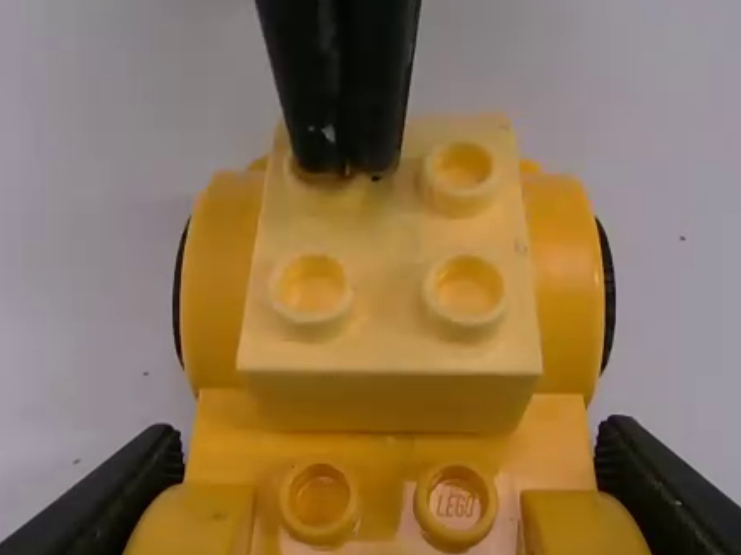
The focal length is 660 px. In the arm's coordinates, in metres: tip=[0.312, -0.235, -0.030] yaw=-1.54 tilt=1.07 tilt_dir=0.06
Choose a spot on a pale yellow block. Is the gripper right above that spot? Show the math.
Pale yellow block: at (388, 352)
Going straight down, the gripper lands at: (388, 459)
Offset right in the picture: about 0.002 m
Offset up in the picture: about 0.001 m
Picture right, in the arm's axes = (cos(yaw), sin(yaw)) = (cos(-1.54), sin(-1.54)) = (0.031, -1.000)
Picture up, in the arm's axes = (-sin(yaw), cos(yaw)) = (1.000, 0.031)
Move = offset right * picture right + offset up * picture up = 0.002 * (0.031, -1.000) + 0.001 * (1.000, 0.031) = (0.001, -0.002) m
New position = tip + move = (0.312, -0.235) + (0.001, -0.002) = (0.313, -0.237) m
Distance to move = sqrt(0.001^2 + (-0.002)^2) = 0.002 m
Lined up (within 0.02 m)? 0.002 < 0.02, so yes
